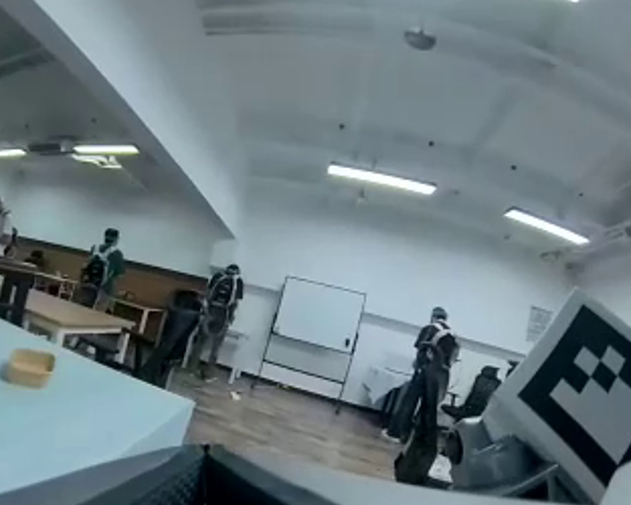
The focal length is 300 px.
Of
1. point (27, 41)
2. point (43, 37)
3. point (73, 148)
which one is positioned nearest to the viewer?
point (43, 37)

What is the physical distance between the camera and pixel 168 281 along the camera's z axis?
4.67 meters

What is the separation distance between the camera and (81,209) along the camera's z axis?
15.363ft

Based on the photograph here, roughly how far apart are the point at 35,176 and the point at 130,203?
2.64 metres

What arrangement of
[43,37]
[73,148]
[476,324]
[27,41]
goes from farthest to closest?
[476,324] → [73,148] → [27,41] → [43,37]

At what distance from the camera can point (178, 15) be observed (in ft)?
6.67

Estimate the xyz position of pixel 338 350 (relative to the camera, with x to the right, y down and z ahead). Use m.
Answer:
(0.384, 1.411, 4.504)

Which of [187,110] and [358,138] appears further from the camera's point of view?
[358,138]

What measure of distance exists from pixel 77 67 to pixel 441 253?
506.4 cm

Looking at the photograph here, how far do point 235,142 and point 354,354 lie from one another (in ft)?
11.25

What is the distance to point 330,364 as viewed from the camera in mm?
4512

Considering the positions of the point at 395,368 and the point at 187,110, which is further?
the point at 395,368

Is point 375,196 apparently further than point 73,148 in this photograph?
Yes

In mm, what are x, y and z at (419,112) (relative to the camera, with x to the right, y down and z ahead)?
(1176, -1501, 3414)

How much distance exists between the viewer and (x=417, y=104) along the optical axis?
130.26 inches

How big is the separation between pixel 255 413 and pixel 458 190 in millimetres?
4111

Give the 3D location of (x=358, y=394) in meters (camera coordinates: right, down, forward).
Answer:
(0.735, 2.065, 4.445)

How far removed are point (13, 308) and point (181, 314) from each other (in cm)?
90.5

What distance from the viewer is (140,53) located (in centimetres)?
168.6

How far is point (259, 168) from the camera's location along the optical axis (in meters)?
4.95

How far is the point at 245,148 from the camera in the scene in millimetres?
4435

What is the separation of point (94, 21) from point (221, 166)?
239.6 centimetres

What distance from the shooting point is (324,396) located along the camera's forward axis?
4436mm
